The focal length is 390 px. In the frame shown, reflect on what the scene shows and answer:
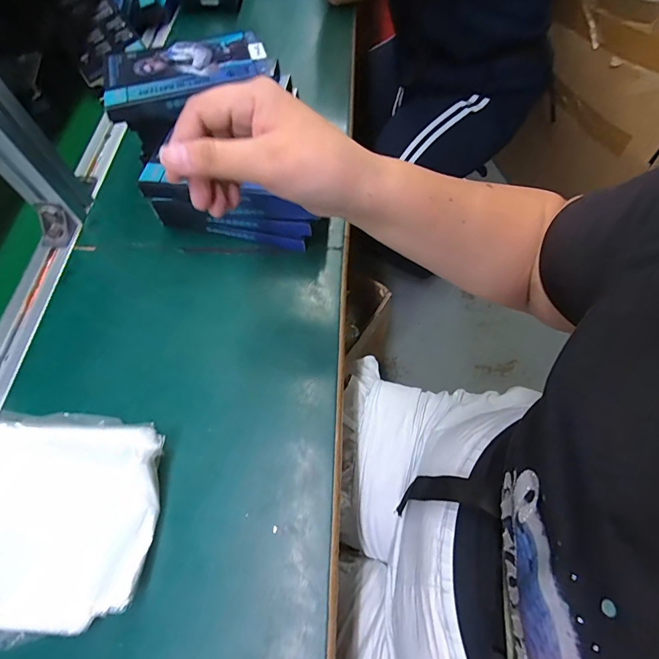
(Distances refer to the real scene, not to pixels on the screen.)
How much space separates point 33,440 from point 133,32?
1.848 feet

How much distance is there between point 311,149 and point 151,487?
0.859 ft

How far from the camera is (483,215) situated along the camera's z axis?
0.872 feet

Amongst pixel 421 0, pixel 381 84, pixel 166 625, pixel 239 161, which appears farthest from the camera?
pixel 381 84

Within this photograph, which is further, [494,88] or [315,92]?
[494,88]

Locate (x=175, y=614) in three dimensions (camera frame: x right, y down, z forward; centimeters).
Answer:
(-10.7, 19.8, 26.8)

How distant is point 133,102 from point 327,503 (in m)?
0.403

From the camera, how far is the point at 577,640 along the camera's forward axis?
0.510ft

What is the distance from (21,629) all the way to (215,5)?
814 mm

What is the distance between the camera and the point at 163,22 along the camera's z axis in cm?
60.9

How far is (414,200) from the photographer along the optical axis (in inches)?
9.97

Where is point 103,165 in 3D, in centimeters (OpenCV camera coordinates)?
(-27.6, -20.0, 47.1)

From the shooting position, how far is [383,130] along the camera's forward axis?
3.378 ft

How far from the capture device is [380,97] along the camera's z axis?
94.9 centimetres

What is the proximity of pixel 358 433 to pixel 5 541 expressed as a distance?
0.309 m

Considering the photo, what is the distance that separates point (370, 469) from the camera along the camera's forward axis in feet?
1.375

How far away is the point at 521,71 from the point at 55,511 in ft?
3.392

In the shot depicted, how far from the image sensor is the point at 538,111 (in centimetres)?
96.4

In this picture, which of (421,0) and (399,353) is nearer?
(421,0)

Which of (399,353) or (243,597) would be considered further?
(399,353)

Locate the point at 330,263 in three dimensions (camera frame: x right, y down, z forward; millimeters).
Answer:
(1, -68, 399)

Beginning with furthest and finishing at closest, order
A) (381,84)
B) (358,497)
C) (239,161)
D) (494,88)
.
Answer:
(381,84)
(494,88)
(358,497)
(239,161)

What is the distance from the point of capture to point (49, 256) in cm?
41.7
